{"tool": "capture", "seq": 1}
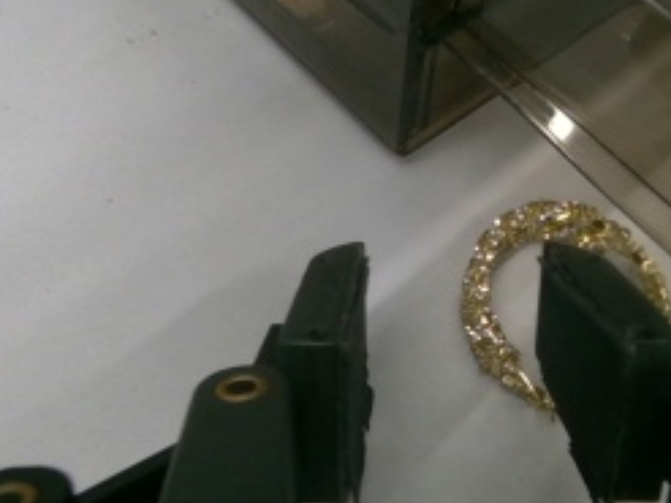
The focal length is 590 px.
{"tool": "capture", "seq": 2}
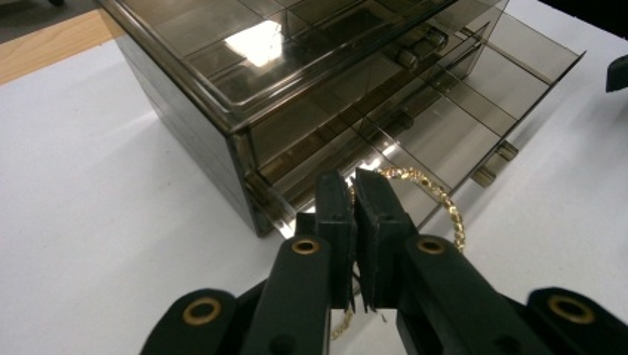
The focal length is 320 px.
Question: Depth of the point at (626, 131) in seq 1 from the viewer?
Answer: Somewhere near 90 mm.

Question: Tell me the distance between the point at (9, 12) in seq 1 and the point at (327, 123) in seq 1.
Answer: Straight line: 94 mm.

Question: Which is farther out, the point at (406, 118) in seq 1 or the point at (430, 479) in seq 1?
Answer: Looks like the point at (406, 118) in seq 1.

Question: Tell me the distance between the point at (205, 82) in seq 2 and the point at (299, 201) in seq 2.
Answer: Straight line: 103 mm.

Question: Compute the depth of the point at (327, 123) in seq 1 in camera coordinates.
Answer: About 149 mm.

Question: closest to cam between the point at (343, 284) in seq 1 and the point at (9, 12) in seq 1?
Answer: The point at (343, 284) in seq 1 is nearer.

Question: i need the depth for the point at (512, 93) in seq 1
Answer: The point at (512, 93) in seq 1 sits about 104 mm away.

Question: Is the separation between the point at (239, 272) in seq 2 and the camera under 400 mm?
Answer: yes

